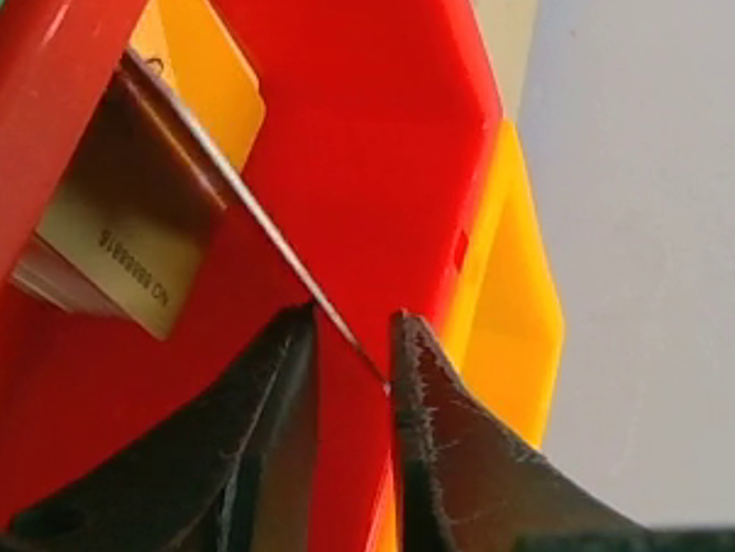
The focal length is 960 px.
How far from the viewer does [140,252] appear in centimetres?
16.6

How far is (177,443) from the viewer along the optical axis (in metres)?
0.10

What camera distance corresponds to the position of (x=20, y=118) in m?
0.07

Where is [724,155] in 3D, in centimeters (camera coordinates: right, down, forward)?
(18.9, -6.4, 49.3)

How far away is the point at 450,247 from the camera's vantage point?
0.18m

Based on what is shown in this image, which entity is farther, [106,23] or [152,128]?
[152,128]

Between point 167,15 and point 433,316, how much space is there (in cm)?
7.0

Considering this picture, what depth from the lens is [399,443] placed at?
0.312 ft

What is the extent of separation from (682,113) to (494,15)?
5.02 inches

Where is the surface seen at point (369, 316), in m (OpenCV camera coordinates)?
(0.001, 0.007, 0.175)

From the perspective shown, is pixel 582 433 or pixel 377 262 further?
pixel 582 433

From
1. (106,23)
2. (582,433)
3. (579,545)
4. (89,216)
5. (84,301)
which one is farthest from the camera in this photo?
(582,433)

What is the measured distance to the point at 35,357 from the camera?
0.611ft

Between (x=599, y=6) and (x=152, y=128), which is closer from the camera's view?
(x=152, y=128)

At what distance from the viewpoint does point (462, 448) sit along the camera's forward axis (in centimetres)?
9.3

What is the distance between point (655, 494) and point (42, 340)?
377mm

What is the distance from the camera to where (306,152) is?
0.19 meters

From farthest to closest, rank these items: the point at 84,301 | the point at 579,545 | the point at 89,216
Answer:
the point at 84,301
the point at 89,216
the point at 579,545

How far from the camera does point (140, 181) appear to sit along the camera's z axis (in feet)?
0.53

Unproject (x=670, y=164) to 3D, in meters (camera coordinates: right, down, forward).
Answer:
(0.163, -0.060, 0.502)

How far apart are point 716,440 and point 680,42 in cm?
21.2

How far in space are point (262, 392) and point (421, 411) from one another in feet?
0.06

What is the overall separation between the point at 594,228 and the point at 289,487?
42.7cm
